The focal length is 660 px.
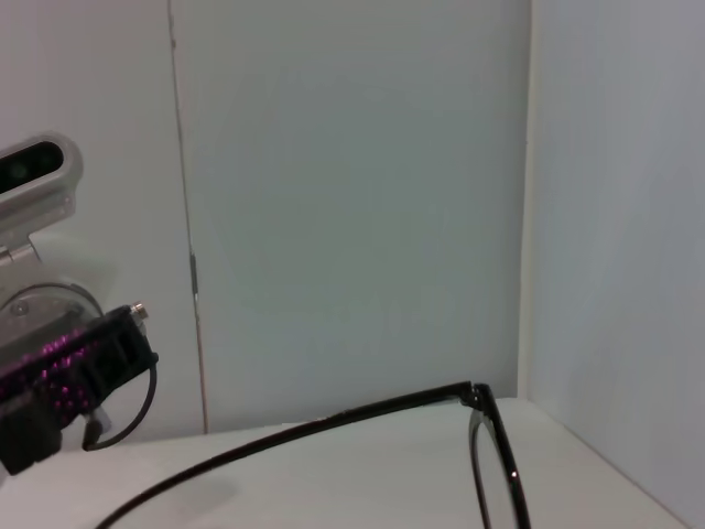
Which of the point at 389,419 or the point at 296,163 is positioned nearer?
the point at 296,163

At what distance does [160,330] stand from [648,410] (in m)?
0.483

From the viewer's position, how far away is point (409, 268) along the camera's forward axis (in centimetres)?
75.3

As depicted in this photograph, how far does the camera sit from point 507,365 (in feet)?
2.703

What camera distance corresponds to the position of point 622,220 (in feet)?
1.996

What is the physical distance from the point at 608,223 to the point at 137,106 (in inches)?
18.00

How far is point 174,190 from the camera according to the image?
2.182 feet

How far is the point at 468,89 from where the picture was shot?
709mm

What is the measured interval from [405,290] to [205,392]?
25.0 centimetres

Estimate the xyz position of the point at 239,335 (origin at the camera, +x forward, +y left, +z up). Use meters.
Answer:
(0.726, 0.131, -0.075)

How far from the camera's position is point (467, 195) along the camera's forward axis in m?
0.743

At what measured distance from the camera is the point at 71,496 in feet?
2.098

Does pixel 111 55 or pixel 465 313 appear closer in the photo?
pixel 111 55

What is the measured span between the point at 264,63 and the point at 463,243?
29.2 cm

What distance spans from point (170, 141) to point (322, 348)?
278mm

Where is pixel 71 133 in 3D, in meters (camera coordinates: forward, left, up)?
(0.630, 0.270, 0.124)

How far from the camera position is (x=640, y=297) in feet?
1.965

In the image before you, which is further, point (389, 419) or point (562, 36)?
point (389, 419)

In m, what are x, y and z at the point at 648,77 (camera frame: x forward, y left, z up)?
(0.554, -0.237, 0.156)

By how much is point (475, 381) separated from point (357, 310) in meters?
0.182

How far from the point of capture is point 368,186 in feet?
2.336
